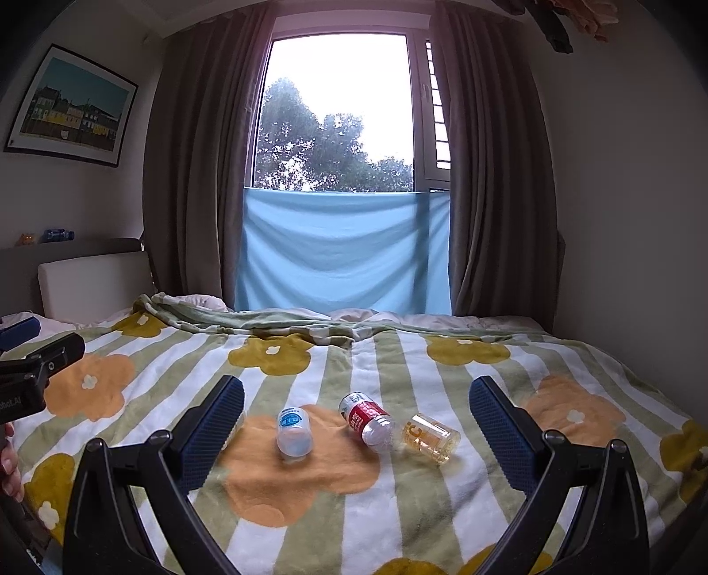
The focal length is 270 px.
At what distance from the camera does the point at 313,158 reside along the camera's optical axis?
1316mm

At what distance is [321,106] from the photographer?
1282 mm

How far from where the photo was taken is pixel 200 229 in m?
0.994

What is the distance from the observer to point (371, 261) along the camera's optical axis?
131.3 centimetres

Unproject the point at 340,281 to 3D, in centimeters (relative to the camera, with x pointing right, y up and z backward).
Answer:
(-7.0, 9.5, -131.0)

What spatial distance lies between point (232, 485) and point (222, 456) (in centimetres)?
7.3

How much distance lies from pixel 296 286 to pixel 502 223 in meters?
1.049

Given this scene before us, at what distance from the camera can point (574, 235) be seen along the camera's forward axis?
1.035 metres

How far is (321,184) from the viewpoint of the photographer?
4.369 ft

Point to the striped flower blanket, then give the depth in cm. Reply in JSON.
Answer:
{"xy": [354, 509], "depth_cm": 27.3}

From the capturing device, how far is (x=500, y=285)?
1159mm

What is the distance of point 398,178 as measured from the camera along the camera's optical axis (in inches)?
52.93

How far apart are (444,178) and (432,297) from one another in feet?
2.120

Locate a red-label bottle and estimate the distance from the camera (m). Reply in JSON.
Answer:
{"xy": [367, 419], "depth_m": 0.404}

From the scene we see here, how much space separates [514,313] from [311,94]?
168.0 centimetres

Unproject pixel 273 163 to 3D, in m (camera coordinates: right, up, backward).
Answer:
(-0.445, 0.753, -1.308)

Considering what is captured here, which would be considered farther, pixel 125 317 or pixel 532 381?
pixel 125 317

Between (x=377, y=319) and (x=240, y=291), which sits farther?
(x=240, y=291)

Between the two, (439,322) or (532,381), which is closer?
(532,381)

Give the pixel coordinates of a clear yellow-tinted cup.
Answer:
(430, 438)
